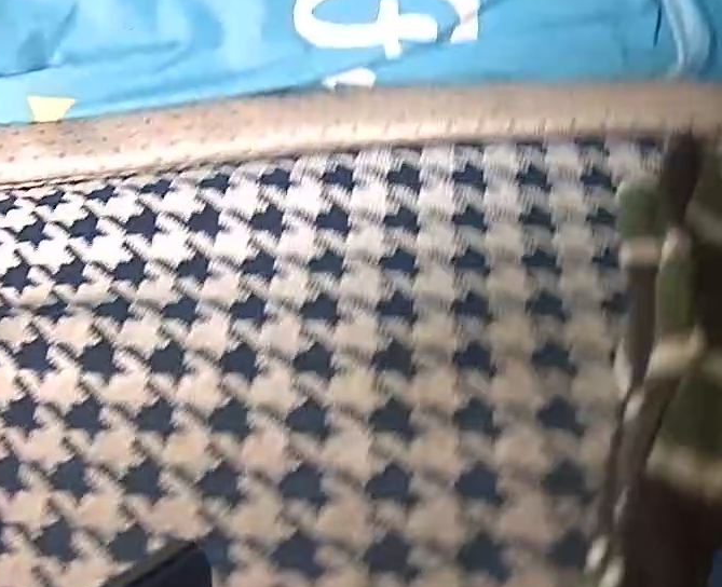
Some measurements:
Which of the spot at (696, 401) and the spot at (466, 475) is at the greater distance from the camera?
the spot at (466, 475)

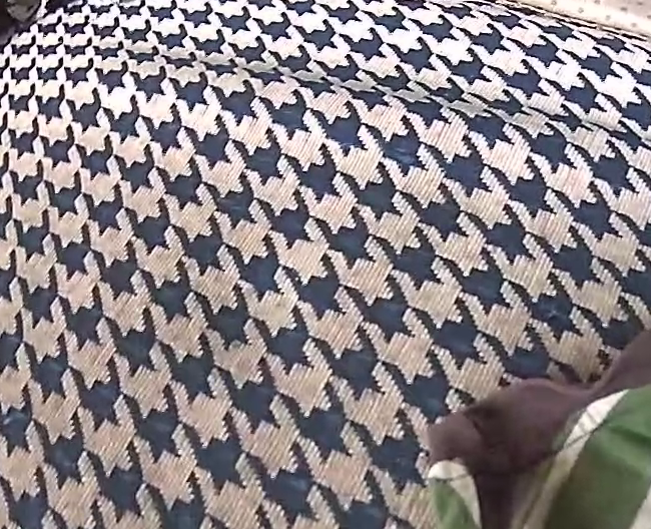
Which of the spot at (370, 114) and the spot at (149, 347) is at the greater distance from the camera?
the spot at (370, 114)

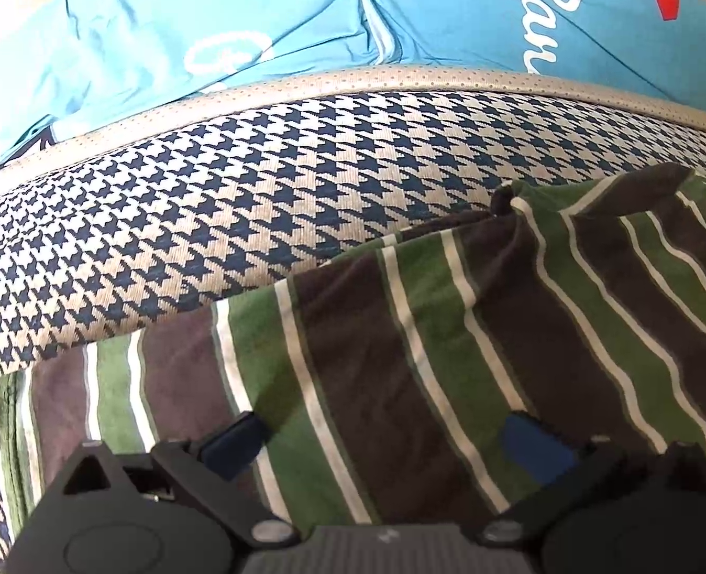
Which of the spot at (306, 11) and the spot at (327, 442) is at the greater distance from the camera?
the spot at (306, 11)

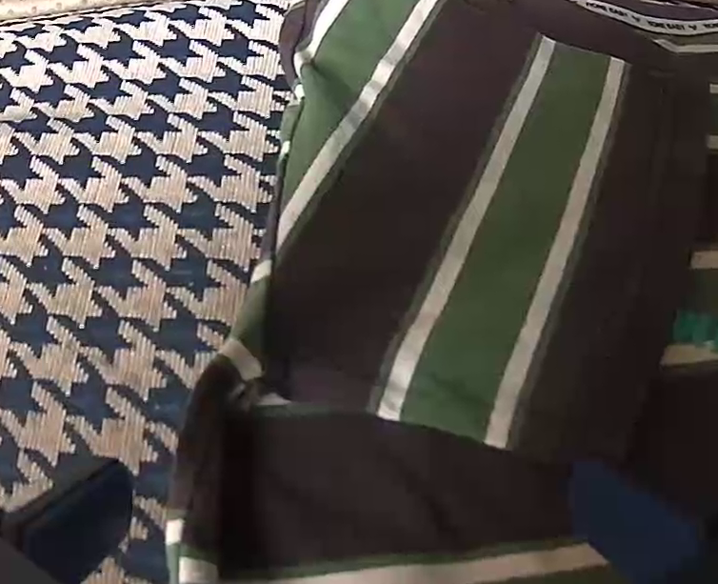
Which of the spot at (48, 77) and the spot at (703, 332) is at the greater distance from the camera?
the spot at (48, 77)

